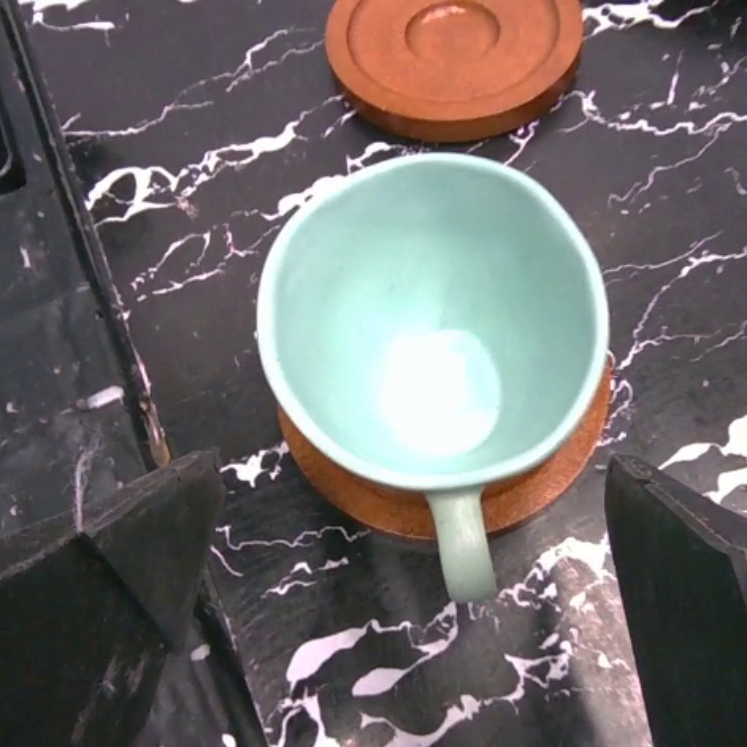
The actual distance between the brown saucer at [449, 67] and the teal cup at [430, 300] is close to 12 centimeters.
Side to side, the width of the teal cup is about 8 centimeters.
The distance from the camera to the teal cup is 22 centimeters.
